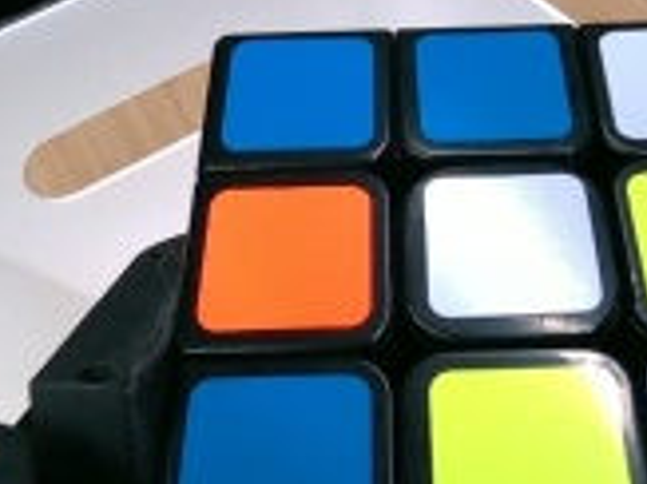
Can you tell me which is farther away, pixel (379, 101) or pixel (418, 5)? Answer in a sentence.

Out of pixel (379, 101) and pixel (418, 5), the one further from the camera is pixel (418, 5).

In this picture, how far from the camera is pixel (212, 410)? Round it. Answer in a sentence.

The estimated depth of pixel (212, 410) from the camera is 7 centimeters.

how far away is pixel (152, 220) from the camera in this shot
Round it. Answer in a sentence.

From where the picture was taken, pixel (152, 220) is about 31 centimeters away.

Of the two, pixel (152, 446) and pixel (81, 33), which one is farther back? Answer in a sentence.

Of pixel (152, 446) and pixel (81, 33), the camera is farther from pixel (81, 33).

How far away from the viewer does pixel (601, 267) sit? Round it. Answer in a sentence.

From where the picture was taken, pixel (601, 267) is about 8 centimeters away.

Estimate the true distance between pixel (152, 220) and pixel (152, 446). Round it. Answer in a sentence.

From pixel (152, 220) to pixel (152, 446) it is 24 centimeters.

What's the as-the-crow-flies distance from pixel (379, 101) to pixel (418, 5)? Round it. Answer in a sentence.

distance from pixel (379, 101) to pixel (418, 5) is roughly 18 centimeters

